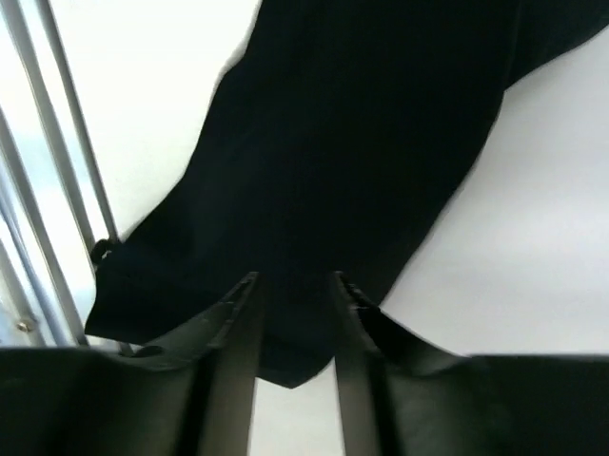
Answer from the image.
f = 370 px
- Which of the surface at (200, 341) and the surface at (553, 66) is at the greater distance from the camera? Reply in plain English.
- The surface at (553, 66) is more distant.
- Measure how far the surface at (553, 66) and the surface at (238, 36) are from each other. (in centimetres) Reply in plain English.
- Around 15.3 cm, point to point.
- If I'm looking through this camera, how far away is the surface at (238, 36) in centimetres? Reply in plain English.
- Roughly 18.3 cm from the viewpoint.
